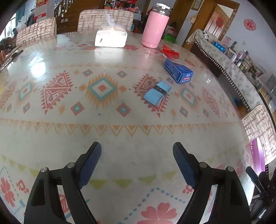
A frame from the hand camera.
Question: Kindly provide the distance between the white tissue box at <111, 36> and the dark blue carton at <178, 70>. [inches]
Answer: 8.4 inches

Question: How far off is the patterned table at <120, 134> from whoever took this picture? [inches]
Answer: 5.4 inches

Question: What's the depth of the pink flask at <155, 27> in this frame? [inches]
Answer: 10.3 inches

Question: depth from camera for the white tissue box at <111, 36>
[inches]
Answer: 9.5 inches

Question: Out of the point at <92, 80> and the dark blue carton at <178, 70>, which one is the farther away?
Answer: the dark blue carton at <178, 70>

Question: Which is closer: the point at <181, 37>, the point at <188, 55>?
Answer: the point at <188, 55>

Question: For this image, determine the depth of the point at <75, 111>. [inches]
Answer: 5.5 inches

